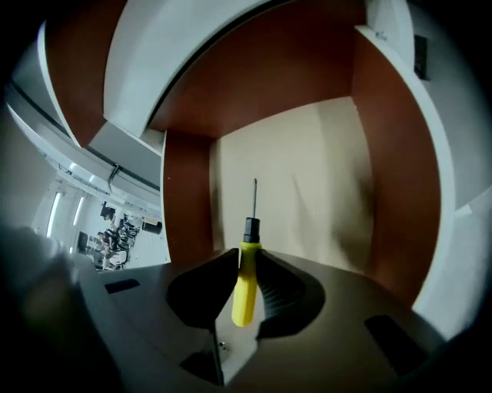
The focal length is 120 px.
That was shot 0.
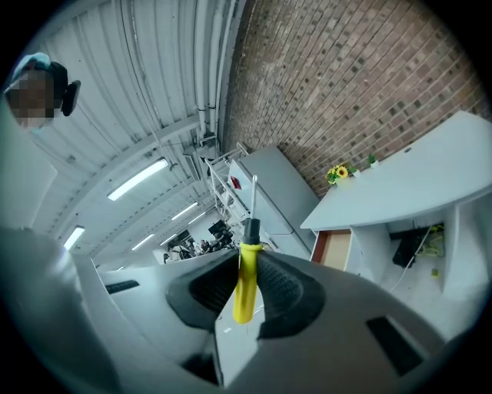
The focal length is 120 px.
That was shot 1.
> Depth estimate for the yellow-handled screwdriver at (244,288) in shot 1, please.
I'd estimate 94 mm.
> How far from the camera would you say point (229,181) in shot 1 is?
Roughly 1405 mm from the viewpoint.
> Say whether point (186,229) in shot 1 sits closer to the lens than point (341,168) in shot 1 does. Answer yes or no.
No
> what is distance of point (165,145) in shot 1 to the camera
Close to 1811 mm.
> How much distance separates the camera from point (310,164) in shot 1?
Somewhere near 1079 mm.
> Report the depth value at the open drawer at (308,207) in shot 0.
133 mm.
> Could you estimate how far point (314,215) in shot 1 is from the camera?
Depth: 782 mm.
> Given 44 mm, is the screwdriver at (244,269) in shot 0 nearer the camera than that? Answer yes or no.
No
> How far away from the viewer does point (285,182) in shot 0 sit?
About 149 mm from the camera.
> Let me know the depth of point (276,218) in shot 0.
Close to 158 mm.
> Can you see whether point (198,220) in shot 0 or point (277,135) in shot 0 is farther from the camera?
Point (198,220) in shot 0 is the more distant one.
